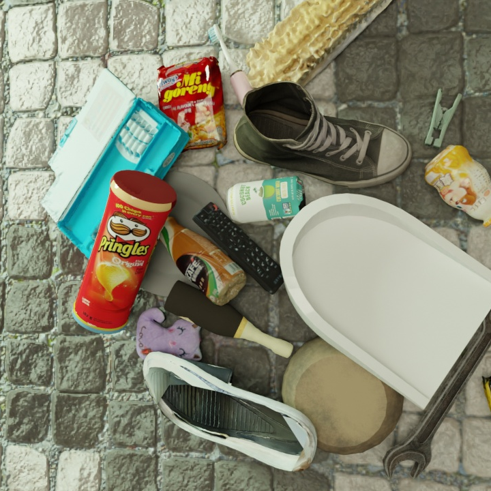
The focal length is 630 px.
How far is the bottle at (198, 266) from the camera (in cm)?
85.4
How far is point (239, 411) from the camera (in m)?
0.808
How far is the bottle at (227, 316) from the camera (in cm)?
86.0
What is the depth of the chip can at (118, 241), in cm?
83.8
